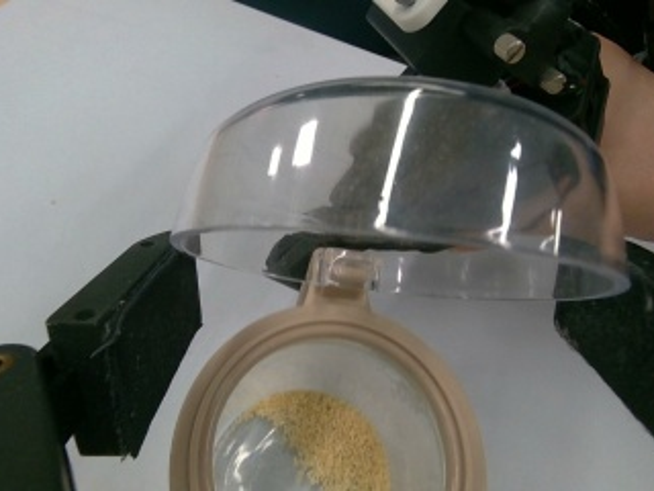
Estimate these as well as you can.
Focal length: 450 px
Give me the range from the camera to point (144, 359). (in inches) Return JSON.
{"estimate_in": 3}

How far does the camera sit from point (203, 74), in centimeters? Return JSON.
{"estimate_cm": 32}

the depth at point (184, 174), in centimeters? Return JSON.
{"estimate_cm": 27}

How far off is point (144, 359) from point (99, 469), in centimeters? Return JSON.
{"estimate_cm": 14}

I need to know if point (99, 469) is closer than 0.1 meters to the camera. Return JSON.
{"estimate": false}

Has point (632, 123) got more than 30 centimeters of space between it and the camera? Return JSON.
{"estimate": false}

